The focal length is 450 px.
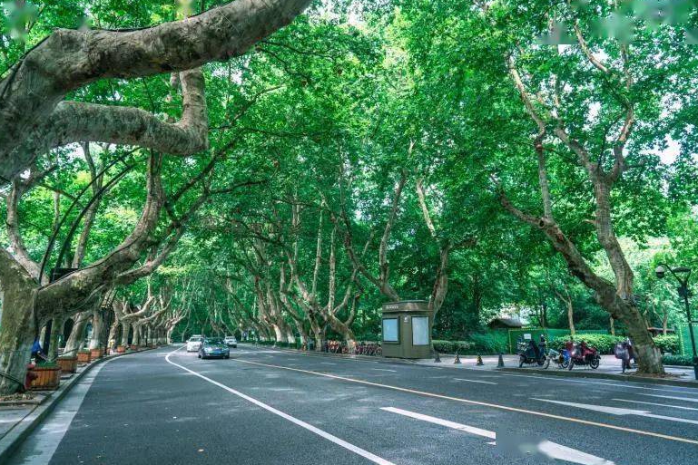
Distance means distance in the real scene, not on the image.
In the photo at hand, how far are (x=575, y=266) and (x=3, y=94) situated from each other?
53.8 ft

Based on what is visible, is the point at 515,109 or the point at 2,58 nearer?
the point at 2,58

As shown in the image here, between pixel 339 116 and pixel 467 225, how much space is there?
7.85 metres

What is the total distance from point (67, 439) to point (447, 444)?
18.4 feet

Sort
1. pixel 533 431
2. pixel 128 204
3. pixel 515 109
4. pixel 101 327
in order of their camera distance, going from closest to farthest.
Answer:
1. pixel 533 431
2. pixel 515 109
3. pixel 128 204
4. pixel 101 327

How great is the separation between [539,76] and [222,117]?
11.0 meters

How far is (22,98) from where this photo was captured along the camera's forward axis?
3530 mm

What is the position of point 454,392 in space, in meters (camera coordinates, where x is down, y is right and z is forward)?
(3.97, 2.62, 11.13)

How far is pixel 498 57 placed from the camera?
14.4m

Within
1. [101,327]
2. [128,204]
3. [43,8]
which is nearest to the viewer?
[43,8]

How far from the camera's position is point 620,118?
16.4 metres

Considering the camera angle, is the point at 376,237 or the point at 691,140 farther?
the point at 376,237

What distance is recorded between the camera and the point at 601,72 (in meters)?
14.4

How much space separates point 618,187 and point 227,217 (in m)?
20.0

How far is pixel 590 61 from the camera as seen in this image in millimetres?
15726

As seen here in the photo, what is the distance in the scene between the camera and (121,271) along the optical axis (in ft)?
37.8

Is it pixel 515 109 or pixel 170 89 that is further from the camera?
pixel 515 109

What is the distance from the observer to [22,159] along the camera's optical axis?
3.97 m

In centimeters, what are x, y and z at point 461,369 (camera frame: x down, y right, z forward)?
(605, 497, 1979)

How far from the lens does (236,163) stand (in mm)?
18921

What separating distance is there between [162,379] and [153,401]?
5.80 m

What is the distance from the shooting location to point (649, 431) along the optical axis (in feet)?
21.6

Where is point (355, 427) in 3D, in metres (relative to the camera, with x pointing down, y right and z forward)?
(3.03, 0.10, 6.97)
